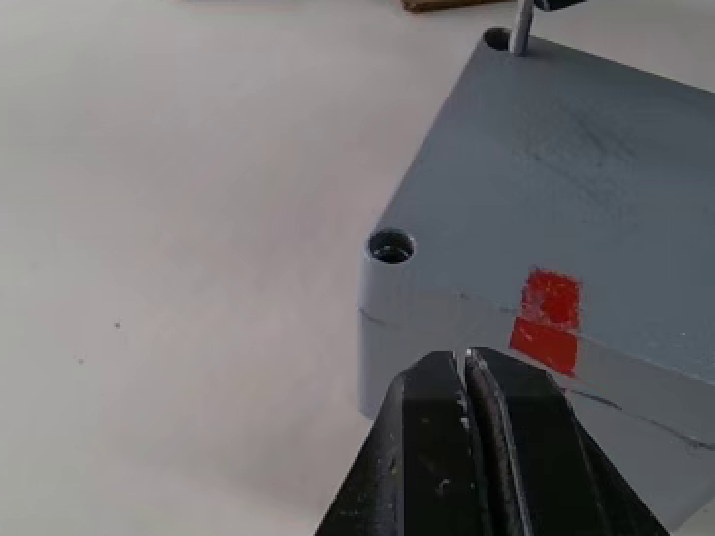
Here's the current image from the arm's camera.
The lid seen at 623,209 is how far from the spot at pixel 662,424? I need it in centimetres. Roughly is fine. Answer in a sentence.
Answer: The actual distance between the spot at pixel 662,424 and the lid seen at 623,209 is close to 4 centimetres.
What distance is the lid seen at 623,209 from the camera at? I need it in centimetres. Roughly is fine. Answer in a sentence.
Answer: The camera depth at the lid seen at 623,209 is 14 centimetres.
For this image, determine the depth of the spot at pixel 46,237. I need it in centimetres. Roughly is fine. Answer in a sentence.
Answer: The camera is separated from the spot at pixel 46,237 by 20 centimetres.
